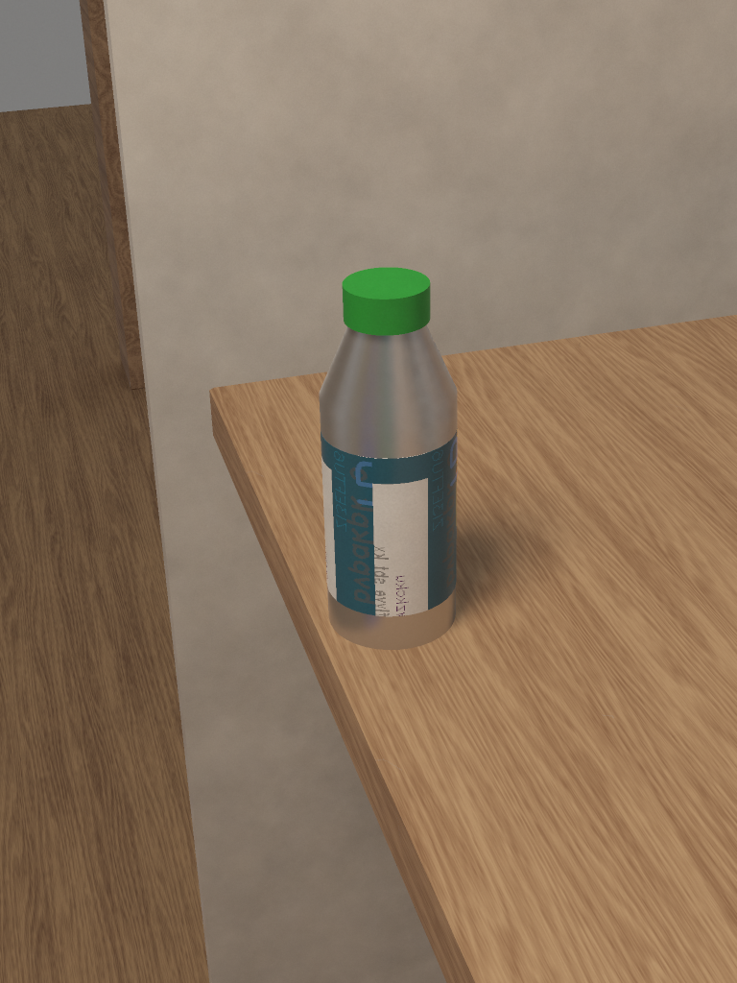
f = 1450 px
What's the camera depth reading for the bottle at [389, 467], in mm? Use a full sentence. The z-distance from the camera to the bottle at [389, 467] is 502mm.
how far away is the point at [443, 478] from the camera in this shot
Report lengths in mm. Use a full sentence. Along the camera's viewing axis, the point at [443, 478] is 514mm out.
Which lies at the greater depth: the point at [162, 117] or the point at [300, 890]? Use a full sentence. Looking at the point at [162, 117] and the point at [300, 890], the one further back is the point at [300, 890].
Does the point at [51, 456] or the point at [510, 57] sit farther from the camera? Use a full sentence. Given the point at [51, 456] and the point at [510, 57], the farther one from the lens is the point at [51, 456].
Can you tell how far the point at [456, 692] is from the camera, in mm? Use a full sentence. Relative to the camera, the point at [456, 692] sits at a depth of 516mm.
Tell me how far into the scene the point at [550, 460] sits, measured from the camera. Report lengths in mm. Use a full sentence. Seen from the camera, the point at [550, 460] lies at a depth of 666mm.
